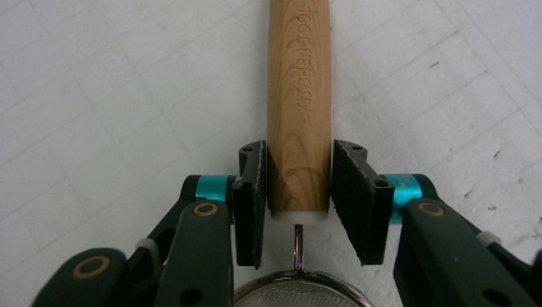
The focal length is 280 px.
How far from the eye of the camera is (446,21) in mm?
110

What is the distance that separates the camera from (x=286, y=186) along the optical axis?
0.277 ft

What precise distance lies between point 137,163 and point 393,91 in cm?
10.6

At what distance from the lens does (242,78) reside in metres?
0.113

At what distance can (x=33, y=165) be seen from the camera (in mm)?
114

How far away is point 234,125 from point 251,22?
44 mm

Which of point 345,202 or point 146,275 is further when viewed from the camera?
point 345,202

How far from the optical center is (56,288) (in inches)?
1.85

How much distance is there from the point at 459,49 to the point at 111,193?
0.151 meters

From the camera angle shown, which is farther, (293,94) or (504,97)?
(504,97)

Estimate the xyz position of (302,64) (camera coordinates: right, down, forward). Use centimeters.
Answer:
(1.0, -2.8, 8.6)

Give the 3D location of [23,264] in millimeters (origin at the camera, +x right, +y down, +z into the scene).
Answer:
(-99, 44, 111)

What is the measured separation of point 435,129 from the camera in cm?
10.7

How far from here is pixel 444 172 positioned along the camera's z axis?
10.5 cm

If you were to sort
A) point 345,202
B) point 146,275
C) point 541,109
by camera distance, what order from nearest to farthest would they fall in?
1. point 146,275
2. point 345,202
3. point 541,109

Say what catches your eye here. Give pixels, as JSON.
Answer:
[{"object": "mesh bowl", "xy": [301, 298]}]

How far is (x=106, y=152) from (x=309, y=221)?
8.7 centimetres

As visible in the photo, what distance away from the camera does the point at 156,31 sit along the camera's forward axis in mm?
116
